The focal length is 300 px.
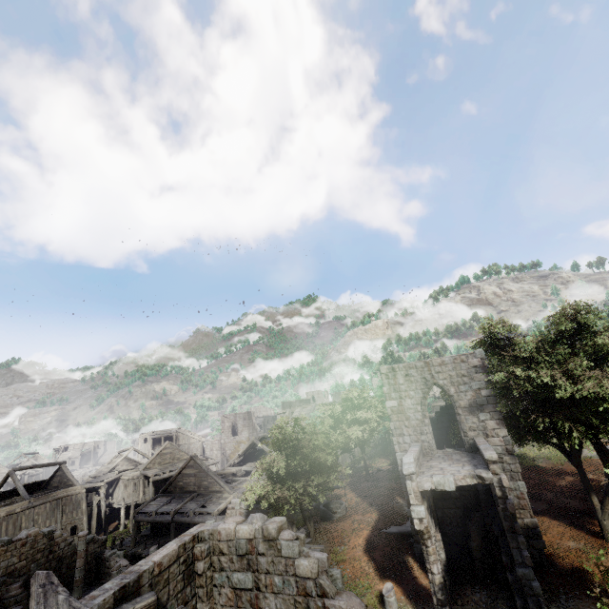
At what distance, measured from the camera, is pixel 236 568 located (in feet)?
31.0

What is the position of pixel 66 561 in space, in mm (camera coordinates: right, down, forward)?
(-17430, 18821, 22266)

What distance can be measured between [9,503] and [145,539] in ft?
52.2

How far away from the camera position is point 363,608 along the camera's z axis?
8.25 meters

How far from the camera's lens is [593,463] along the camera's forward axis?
22.1 meters

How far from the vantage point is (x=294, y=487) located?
18609 mm

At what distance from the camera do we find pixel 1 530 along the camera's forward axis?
2795cm

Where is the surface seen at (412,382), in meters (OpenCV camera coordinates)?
(6.64, 4.77, 18.73)

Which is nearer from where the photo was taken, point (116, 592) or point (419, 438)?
point (116, 592)

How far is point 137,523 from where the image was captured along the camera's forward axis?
26.0 metres

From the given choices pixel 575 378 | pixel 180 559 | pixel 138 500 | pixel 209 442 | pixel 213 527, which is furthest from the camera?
pixel 209 442

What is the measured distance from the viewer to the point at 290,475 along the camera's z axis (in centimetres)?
1952

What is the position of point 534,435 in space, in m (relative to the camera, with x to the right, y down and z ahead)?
(12.49, 7.11, 16.55)

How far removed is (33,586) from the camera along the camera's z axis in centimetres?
645

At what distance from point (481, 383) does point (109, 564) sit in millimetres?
29516

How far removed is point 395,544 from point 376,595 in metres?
3.82

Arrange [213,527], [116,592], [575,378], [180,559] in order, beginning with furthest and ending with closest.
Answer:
1. [575,378]
2. [213,527]
3. [180,559]
4. [116,592]

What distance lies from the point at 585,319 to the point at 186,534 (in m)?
20.7

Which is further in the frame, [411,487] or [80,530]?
[80,530]

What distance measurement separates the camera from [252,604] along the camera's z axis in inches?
355

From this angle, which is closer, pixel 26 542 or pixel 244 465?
pixel 26 542

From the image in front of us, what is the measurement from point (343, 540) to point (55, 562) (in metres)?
20.6

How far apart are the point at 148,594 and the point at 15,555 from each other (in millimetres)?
21522
